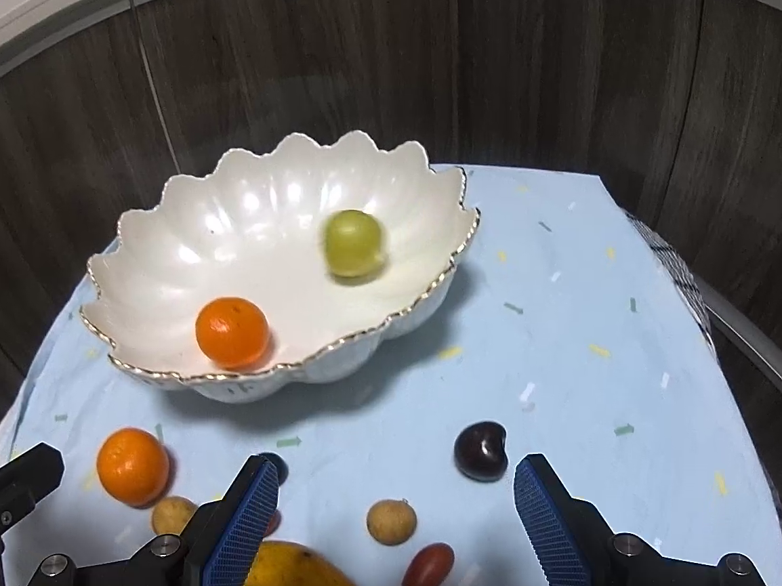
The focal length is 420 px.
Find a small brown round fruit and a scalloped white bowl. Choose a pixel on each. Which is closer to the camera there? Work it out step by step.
Small brown round fruit: at (390, 521), depth ≈ 17.9 cm
Scalloped white bowl: at (240, 230), depth ≈ 35.3 cm
Compare the depths: 17.9 < 35.3
Closer to the camera: small brown round fruit
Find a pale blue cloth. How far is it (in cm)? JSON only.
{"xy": [537, 340], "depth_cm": 26.2}
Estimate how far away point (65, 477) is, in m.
0.208
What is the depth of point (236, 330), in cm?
23.2
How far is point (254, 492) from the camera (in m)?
0.095
